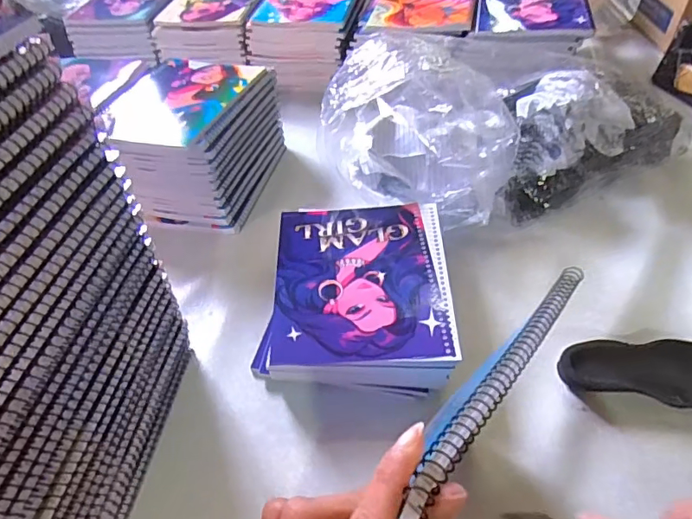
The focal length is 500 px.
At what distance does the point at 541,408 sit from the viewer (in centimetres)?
40.3

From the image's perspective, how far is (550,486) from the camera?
359 millimetres

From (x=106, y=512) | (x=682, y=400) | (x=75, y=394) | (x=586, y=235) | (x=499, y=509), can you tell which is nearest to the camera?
(x=75, y=394)

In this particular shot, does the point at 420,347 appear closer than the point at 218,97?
Yes

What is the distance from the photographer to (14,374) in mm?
229

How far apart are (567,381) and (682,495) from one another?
100 millimetres

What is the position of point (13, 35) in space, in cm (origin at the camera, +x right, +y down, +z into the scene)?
(-15.4, -10.4, 22.4)

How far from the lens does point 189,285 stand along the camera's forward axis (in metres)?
0.522

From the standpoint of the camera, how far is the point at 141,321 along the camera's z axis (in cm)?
35.9

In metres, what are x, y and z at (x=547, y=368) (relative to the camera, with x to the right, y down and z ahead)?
(0.169, 0.091, 0.426)

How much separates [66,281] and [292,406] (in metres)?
0.221

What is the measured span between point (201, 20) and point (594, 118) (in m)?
0.596

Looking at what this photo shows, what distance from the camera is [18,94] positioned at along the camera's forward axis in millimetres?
225

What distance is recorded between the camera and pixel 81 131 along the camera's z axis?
0.874ft

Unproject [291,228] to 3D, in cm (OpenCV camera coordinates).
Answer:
(-5.7, -3.2, 51.1)

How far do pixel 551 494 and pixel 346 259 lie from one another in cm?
24.9

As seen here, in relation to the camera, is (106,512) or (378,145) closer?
(106,512)

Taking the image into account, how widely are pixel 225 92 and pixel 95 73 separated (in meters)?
0.198

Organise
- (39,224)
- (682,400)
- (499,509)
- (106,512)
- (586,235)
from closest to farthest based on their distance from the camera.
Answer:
1. (39,224)
2. (106,512)
3. (499,509)
4. (682,400)
5. (586,235)

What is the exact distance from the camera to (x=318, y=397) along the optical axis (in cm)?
42.4

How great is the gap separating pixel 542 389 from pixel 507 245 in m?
0.178

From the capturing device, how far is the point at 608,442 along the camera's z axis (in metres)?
0.382

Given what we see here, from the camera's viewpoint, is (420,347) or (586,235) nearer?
(420,347)
